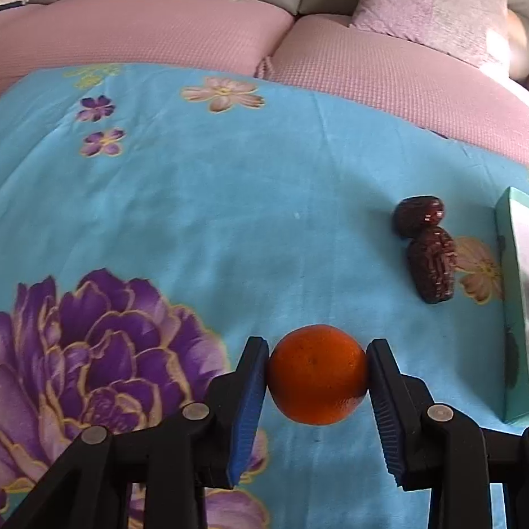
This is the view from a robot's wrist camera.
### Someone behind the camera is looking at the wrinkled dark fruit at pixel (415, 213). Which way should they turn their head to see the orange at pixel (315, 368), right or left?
left

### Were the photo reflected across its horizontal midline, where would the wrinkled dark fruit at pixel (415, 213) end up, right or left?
right

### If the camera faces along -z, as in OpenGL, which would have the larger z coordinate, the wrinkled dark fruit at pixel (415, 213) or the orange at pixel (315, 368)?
the orange

